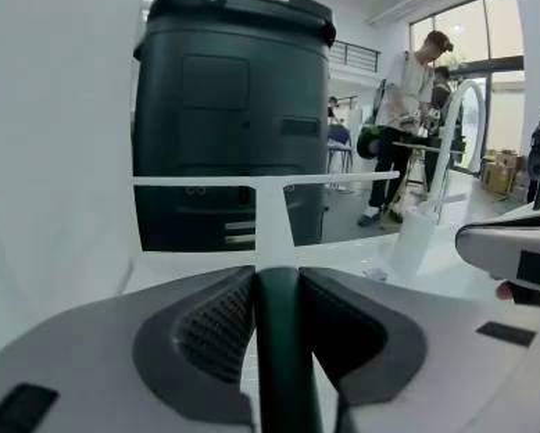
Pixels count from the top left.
measured depth of the surface at (372, 6) ... 3455 millimeters
depth offset the surface at (361, 36) relative to the surface at (318, 50) ... 3620 millimeters
the surface at (278, 186) distance from viewpoint ... 154 millimeters
range to the surface at (207, 170) ... 466 millimeters
farther item, the surface at (189, 153) vs the surface at (387, 38) ... the surface at (387, 38)
